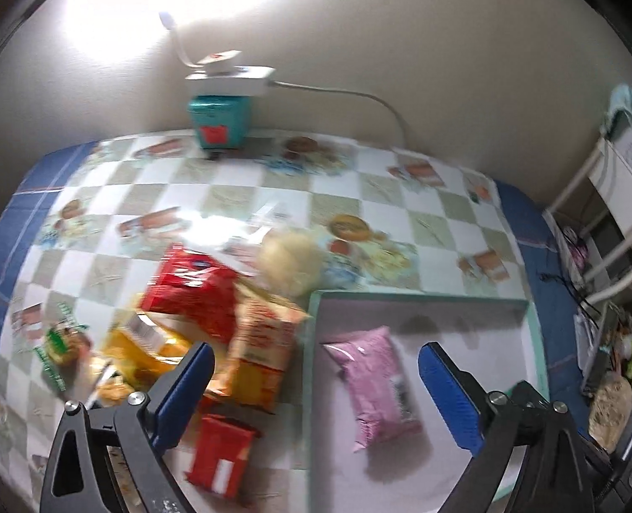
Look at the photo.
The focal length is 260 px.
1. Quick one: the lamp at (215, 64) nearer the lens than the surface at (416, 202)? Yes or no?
Yes
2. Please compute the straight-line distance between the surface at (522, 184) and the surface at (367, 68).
443 mm
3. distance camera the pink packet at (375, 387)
173 mm
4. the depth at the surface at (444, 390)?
82 mm
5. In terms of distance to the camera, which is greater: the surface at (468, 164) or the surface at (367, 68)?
The surface at (468, 164)
